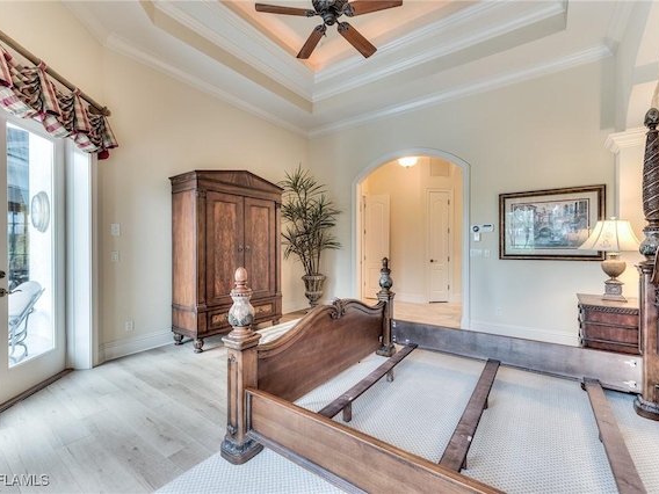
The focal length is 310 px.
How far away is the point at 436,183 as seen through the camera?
262 inches

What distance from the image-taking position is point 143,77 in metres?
3.61

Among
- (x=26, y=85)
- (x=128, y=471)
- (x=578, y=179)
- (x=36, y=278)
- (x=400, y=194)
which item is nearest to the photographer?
(x=128, y=471)

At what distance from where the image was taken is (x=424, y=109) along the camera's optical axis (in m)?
4.67

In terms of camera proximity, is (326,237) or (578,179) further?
(326,237)

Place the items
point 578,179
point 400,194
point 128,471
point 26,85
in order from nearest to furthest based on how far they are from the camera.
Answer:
point 128,471 < point 26,85 < point 578,179 < point 400,194

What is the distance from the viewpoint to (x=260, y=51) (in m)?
4.05

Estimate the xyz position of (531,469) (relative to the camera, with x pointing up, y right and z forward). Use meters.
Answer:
(-1.11, 1.01, 1.52)

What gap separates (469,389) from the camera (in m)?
2.38

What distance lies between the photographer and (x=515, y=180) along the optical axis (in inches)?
156

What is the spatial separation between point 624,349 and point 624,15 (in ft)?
9.92

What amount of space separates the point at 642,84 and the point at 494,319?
2.87m

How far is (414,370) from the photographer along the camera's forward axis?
2.77 meters

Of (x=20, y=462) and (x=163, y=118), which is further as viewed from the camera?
(x=163, y=118)

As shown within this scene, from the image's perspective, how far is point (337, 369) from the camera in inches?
95.3

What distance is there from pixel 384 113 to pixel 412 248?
9.73 feet

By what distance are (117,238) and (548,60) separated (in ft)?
17.4

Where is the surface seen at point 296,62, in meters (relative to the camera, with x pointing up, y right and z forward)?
(2.59, -0.45, 4.41)

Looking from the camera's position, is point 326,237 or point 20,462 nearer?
point 20,462

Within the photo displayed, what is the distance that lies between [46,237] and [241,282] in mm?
2406

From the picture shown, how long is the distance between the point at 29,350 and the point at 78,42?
9.16 ft

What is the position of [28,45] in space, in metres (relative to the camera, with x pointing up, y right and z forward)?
(1.57, -2.34, 2.53)

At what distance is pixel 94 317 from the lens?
3.13 m
